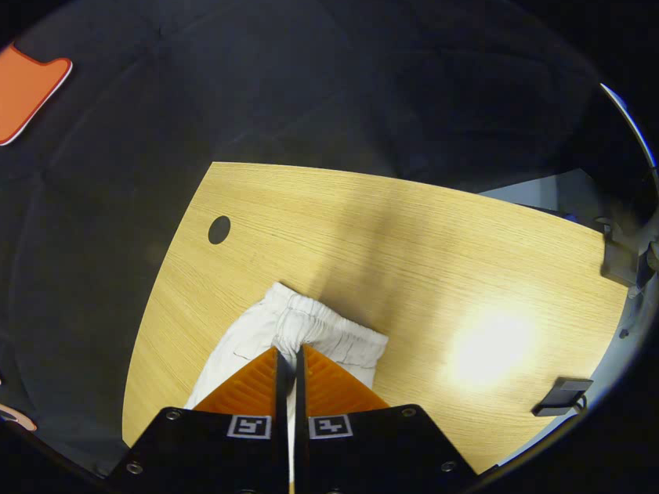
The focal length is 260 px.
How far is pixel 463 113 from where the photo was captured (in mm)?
605

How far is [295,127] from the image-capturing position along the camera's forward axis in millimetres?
500

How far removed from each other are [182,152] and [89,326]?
0.423 metres

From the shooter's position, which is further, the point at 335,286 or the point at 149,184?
the point at 149,184

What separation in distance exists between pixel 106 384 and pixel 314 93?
88.3 centimetres

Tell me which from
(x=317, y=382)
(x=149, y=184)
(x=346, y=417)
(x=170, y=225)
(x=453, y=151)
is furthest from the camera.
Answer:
(x=453, y=151)

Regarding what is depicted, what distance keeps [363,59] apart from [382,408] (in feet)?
2.100

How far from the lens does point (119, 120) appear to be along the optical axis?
0.236 m

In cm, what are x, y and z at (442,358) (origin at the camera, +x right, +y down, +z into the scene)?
(11.4, 12.1, 20.5)

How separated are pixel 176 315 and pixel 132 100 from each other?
42.4 centimetres

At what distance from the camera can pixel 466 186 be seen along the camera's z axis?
884 mm

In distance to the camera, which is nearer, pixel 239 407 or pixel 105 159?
pixel 239 407

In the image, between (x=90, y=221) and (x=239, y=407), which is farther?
(x=90, y=221)

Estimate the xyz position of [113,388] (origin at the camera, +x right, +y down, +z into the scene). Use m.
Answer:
(-0.474, 0.390, 0.322)

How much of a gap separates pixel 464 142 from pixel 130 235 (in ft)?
3.169

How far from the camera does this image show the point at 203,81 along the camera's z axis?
33.0 centimetres

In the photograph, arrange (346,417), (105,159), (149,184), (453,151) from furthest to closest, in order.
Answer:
(453,151), (149,184), (105,159), (346,417)

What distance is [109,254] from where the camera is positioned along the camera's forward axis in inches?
11.96

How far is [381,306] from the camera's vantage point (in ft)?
0.819

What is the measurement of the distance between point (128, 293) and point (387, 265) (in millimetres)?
455

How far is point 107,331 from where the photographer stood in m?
0.317

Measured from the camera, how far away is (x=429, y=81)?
19.67 inches

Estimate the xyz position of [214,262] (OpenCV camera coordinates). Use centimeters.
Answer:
(-17.8, 2.9, 36.1)
